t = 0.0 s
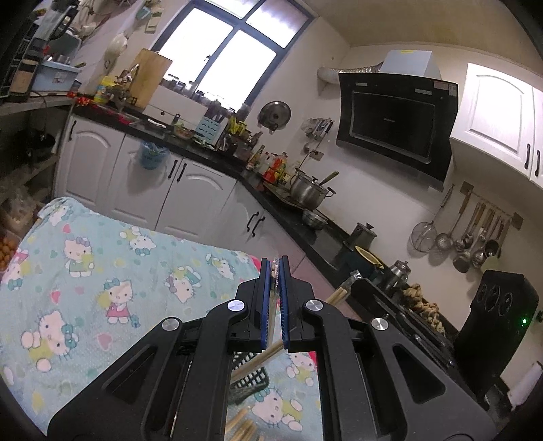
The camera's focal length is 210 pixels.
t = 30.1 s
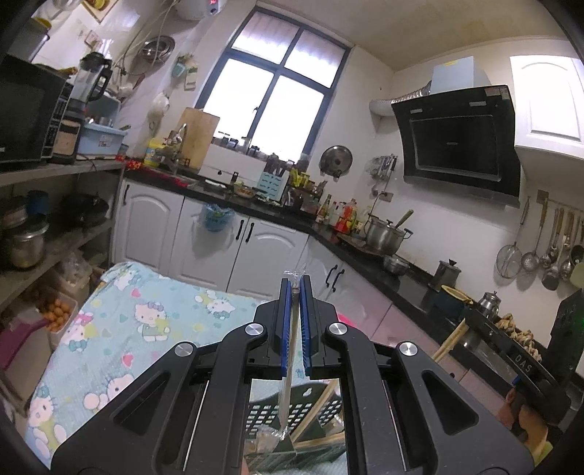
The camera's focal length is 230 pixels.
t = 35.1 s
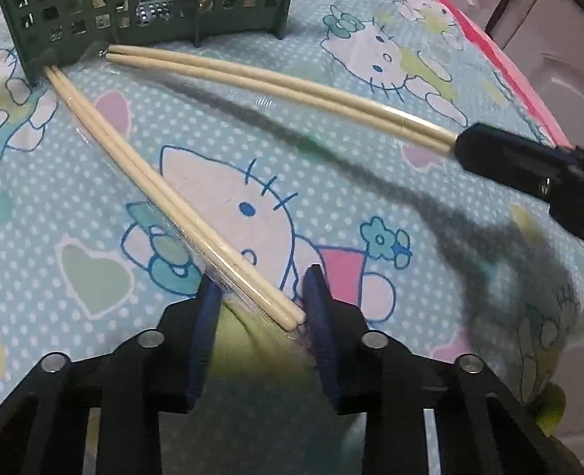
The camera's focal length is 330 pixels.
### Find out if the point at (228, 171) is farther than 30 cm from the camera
No.

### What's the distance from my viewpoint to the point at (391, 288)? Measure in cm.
~13.3 cm.

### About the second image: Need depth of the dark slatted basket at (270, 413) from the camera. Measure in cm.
~22.3 cm.

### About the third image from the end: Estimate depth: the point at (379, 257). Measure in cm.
~106.0 cm.

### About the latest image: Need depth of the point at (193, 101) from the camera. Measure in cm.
~14.7 cm.

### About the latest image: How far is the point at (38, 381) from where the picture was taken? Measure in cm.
~5.4 cm.

